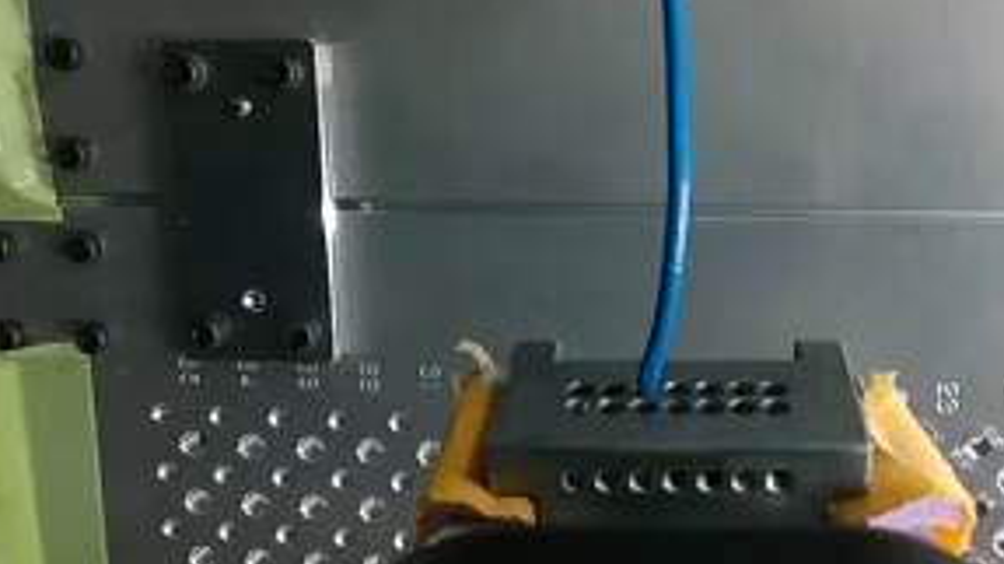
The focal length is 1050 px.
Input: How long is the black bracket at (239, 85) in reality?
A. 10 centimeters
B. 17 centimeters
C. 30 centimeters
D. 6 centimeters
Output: A. 10 centimeters
